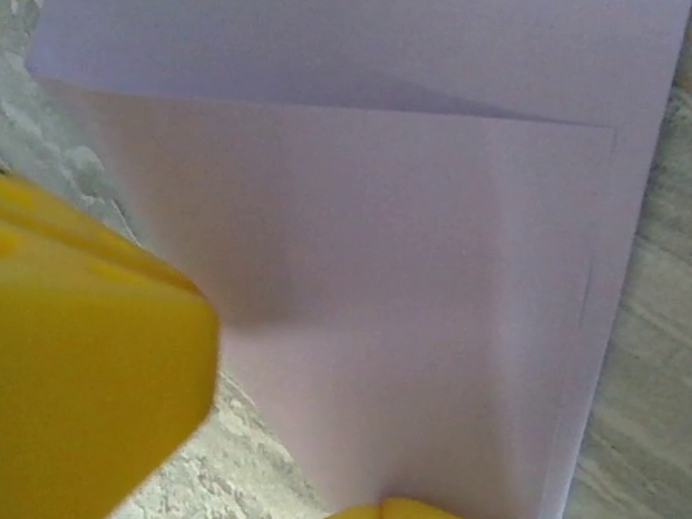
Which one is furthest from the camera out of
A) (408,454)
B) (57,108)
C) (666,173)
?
(57,108)

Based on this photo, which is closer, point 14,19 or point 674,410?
point 674,410

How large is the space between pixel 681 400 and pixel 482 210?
33 millimetres

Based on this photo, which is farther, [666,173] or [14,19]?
[14,19]

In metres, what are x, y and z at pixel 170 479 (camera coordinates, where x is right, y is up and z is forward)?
(-0.034, -0.043, 0.118)

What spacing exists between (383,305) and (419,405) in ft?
0.051

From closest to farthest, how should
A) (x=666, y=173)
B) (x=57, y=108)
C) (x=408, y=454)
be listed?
(x=666, y=173), (x=408, y=454), (x=57, y=108)

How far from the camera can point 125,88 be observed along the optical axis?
0.356 ft

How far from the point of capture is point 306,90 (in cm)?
8.9

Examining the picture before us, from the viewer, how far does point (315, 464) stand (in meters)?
0.098

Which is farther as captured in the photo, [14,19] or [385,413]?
[14,19]

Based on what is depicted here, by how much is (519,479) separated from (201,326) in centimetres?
4.7

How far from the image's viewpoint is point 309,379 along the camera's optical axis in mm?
96

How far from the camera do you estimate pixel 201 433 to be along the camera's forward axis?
0.111m

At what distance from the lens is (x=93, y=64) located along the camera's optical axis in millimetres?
112

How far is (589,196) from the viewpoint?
71 millimetres

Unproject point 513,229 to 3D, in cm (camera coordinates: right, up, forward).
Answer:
(2.1, 0.4, 7.5)

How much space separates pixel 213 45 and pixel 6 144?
0.196 ft

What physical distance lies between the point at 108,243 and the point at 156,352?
16mm

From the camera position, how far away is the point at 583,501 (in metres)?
0.076

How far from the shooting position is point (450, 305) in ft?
0.264

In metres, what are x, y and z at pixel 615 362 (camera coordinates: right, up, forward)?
(0.033, -0.013, 0.072)
